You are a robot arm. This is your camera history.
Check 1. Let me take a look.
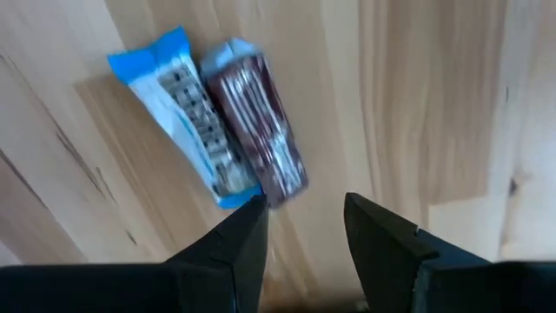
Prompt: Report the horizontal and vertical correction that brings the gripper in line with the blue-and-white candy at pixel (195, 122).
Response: Left 5.0 centimetres; up 2.5 centimetres.

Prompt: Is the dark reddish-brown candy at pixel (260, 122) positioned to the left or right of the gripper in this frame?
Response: Left.

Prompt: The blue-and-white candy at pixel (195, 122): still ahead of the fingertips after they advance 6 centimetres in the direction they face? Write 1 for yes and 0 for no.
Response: 0

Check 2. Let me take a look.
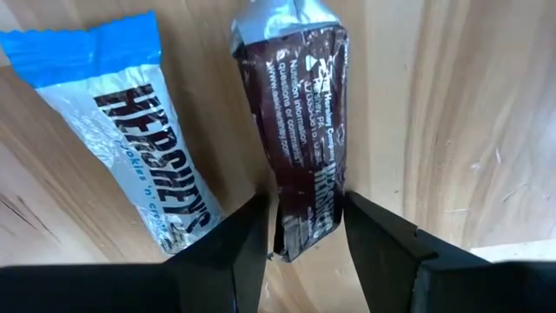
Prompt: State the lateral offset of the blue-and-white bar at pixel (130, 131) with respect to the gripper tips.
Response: Left 5.0 centimetres.

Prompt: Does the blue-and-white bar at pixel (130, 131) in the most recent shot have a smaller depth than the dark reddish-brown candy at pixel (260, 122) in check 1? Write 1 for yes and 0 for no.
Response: 1

